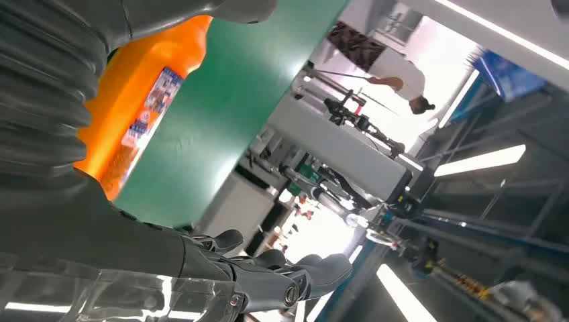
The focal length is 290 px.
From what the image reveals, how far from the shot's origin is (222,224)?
197.2 centimetres

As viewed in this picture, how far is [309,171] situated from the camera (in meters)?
2.029

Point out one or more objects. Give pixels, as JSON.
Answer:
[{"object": "bottle", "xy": [137, 100]}]
